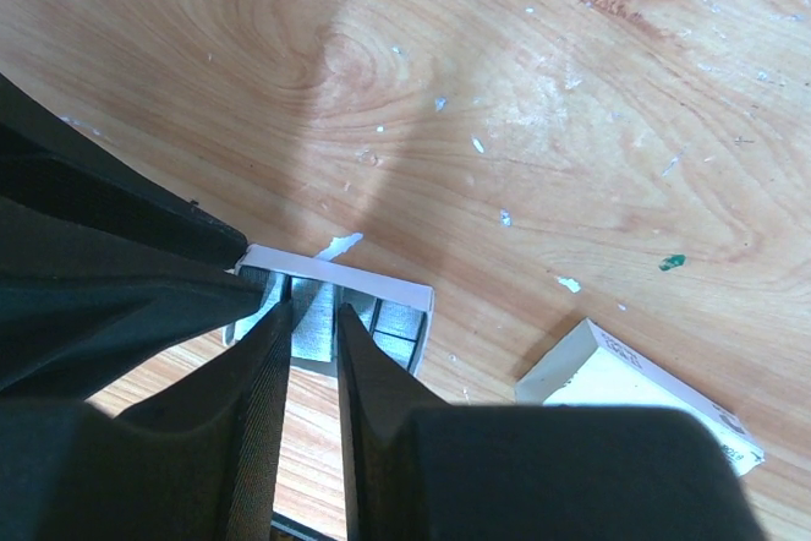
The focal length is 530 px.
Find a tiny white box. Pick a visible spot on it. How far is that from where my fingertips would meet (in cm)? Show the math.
Where the fingertips would meet: at (312, 313), depth ≈ 14.9 cm
Tiny white box: at (592, 372), depth ≈ 13.4 cm
Forward = object depth - fingertip depth = 13.4 - 14.9 = -1.5 cm
Right of the fingertips ≈ 7.2 cm
Down from the fingertips ≈ 1.3 cm
Total distance = √(forward² + right² + down²) = √((-1.5)² + 7.2² + 1.3²) = 7.5 cm
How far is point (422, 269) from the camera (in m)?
0.15
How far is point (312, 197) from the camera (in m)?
0.15
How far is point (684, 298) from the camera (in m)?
0.14
